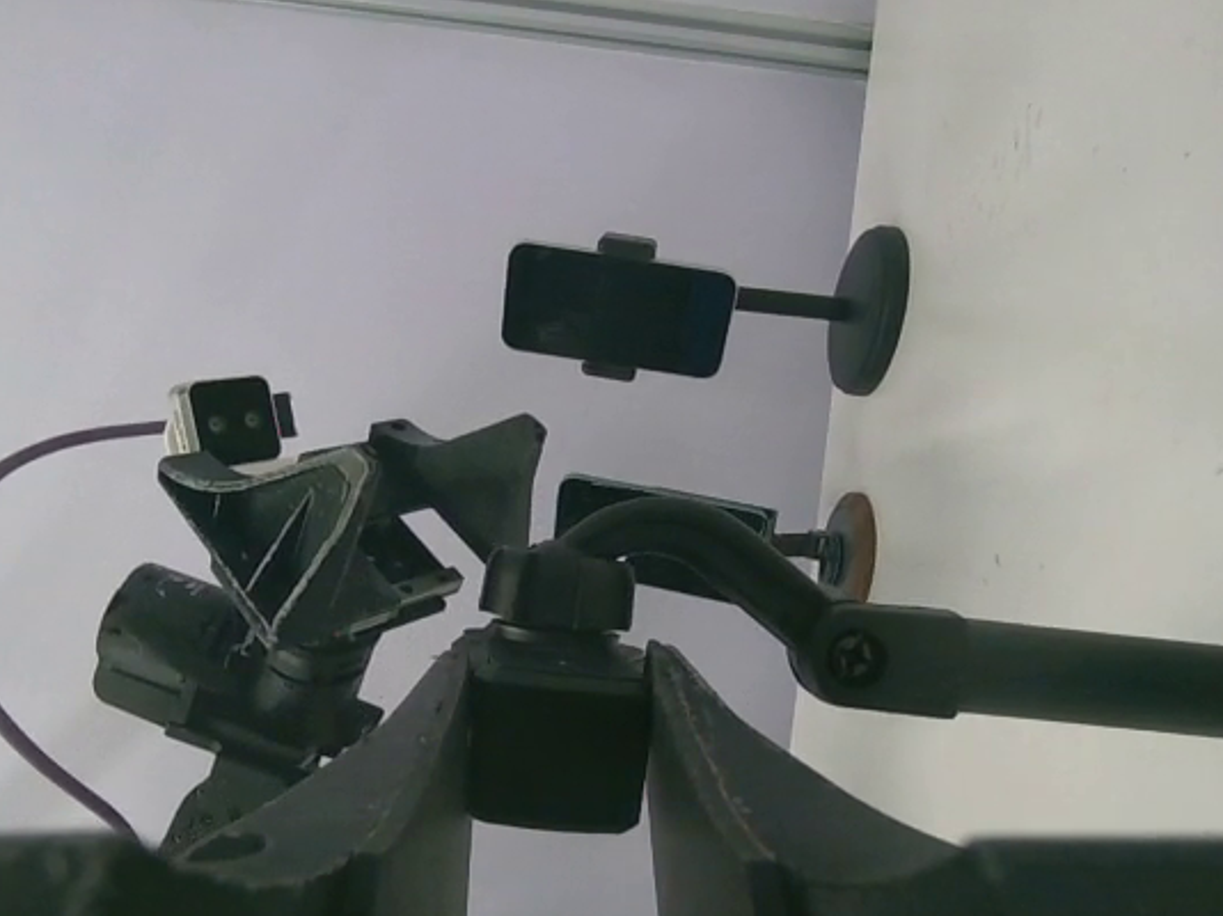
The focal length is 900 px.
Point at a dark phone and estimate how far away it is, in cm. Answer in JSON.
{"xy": [587, 305], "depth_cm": 57.0}
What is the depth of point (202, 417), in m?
0.413
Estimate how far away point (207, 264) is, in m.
0.755
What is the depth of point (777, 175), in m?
0.761
